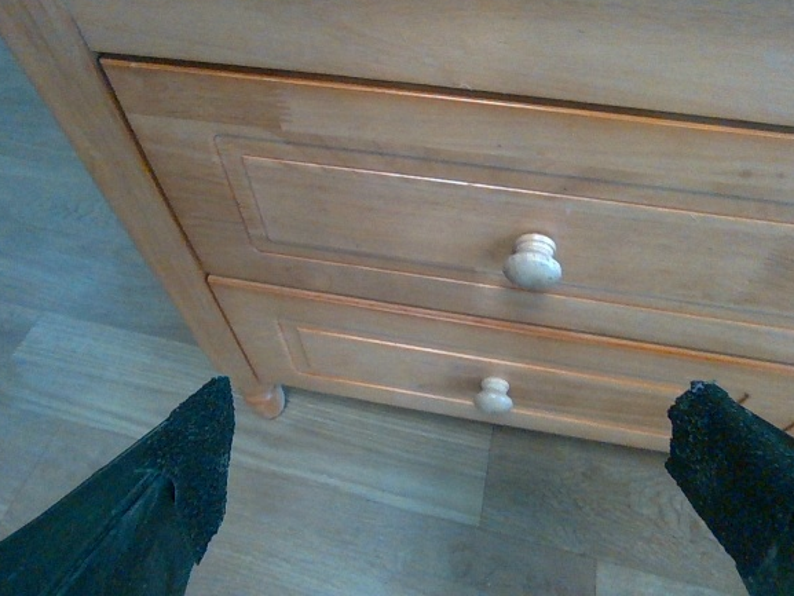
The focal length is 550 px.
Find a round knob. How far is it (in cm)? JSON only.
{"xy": [533, 269], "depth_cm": 23.5}
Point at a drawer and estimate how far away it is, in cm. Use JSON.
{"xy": [695, 231], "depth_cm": 22.6}
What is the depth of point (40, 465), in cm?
52.9
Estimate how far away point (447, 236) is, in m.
0.259
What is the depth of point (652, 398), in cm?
34.5
